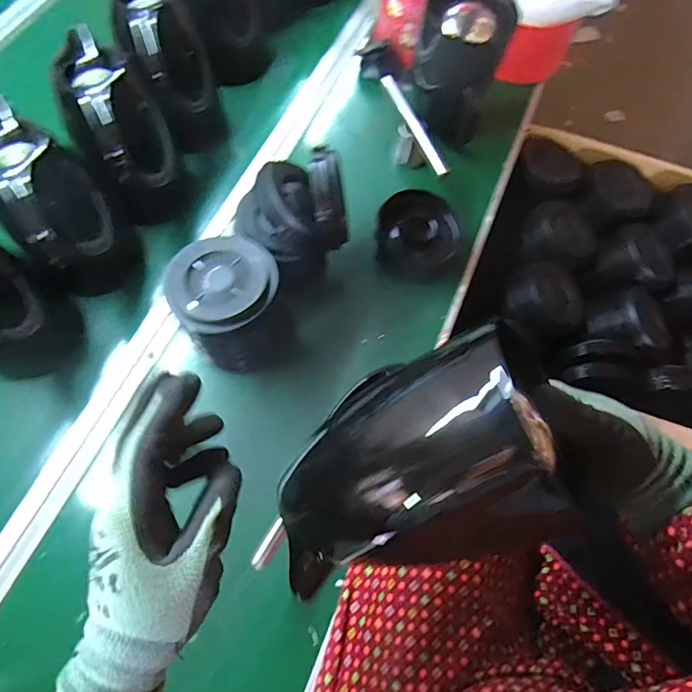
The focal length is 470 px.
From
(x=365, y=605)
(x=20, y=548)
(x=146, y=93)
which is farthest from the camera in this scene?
(x=146, y=93)

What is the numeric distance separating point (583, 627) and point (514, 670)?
86 millimetres

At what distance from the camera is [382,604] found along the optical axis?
432mm

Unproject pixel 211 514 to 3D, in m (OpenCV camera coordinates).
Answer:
(-0.077, 0.096, 0.270)

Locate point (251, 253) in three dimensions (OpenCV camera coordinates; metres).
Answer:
(-0.109, -0.107, 0.543)

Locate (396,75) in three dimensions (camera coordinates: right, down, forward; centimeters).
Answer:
(8.9, -47.2, 81.6)

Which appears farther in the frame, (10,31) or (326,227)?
(10,31)

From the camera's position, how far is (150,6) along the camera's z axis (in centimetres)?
59.5

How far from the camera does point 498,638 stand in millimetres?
411

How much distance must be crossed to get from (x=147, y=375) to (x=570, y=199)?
0.718m

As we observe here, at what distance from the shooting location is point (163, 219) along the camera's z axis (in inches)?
26.63

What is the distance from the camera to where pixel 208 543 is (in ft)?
0.869

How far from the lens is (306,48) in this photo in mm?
864

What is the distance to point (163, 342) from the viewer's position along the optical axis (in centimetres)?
61.3

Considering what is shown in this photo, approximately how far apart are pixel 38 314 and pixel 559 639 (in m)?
0.660

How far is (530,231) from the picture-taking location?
2.494 feet

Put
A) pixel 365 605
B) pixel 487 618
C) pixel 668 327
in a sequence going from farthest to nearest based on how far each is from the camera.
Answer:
pixel 668 327 → pixel 365 605 → pixel 487 618

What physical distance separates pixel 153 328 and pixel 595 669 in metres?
0.597

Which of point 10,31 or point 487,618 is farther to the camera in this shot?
point 10,31

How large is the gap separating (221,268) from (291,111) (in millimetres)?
419

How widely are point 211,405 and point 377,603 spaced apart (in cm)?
30.3

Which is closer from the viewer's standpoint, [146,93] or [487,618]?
[487,618]

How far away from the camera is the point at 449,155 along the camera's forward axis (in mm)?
751
